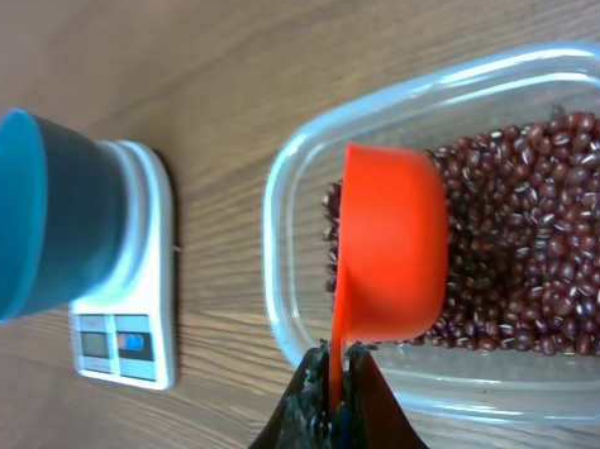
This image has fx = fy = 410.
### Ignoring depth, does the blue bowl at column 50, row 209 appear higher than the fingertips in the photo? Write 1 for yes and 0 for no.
1.

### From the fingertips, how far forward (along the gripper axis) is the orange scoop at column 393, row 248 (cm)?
2.3 centimeters.

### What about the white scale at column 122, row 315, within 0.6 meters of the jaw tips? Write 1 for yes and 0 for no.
1

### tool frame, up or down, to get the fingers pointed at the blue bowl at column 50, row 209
Down.

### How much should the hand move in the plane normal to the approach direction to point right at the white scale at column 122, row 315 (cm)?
Left: 20.1 centimeters and down: 15.5 centimeters.

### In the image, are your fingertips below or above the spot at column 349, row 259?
Below.

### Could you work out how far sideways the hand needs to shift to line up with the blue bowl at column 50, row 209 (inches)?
Left: 7.9 inches.

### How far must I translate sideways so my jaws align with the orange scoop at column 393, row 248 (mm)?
Right: 12 millimeters.

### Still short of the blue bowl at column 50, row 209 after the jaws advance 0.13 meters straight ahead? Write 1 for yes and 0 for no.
1

